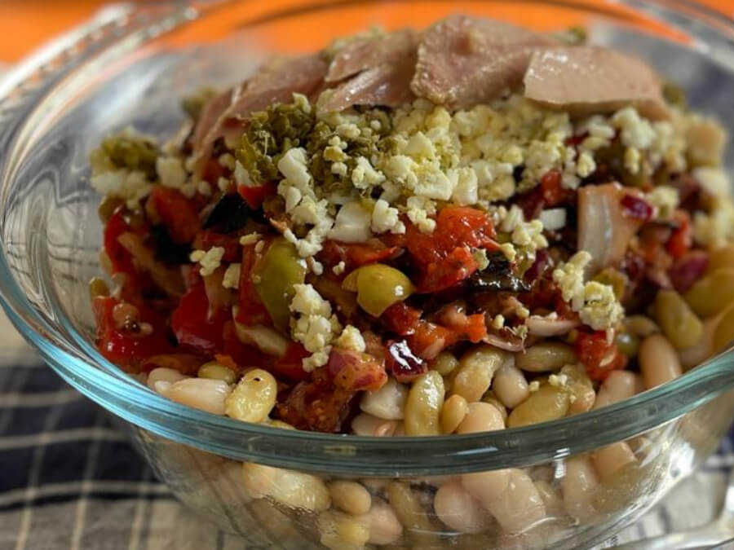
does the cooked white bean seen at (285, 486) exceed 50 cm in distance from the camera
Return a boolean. false
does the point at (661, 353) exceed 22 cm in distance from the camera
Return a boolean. true
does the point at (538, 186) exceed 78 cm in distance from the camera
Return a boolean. false
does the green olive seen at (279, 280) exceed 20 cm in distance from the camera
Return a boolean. true
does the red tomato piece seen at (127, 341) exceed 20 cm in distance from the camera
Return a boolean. true
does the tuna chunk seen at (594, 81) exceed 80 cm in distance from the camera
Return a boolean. false
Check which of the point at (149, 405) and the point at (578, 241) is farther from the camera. the point at (578, 241)
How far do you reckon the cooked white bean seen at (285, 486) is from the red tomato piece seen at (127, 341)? 6.3 cm
